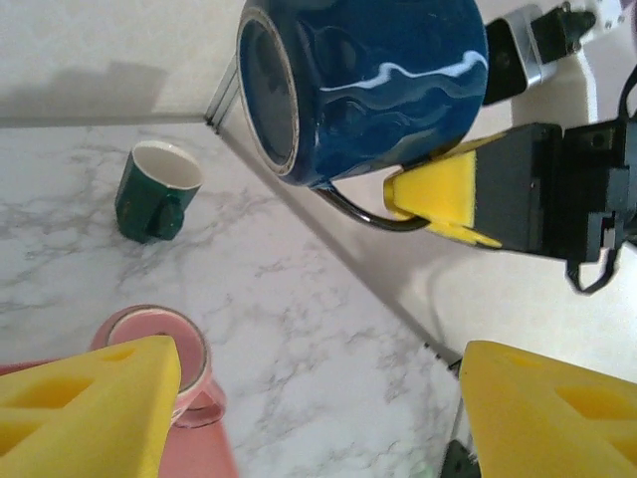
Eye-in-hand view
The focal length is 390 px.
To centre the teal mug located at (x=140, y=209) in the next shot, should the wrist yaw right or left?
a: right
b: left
b
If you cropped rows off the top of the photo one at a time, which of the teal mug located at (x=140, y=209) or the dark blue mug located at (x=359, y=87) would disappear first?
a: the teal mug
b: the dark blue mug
b
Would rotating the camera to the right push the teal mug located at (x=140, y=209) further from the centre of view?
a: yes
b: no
a
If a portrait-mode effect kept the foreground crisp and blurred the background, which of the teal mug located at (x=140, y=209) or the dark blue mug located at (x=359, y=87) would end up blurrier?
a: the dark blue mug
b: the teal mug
b
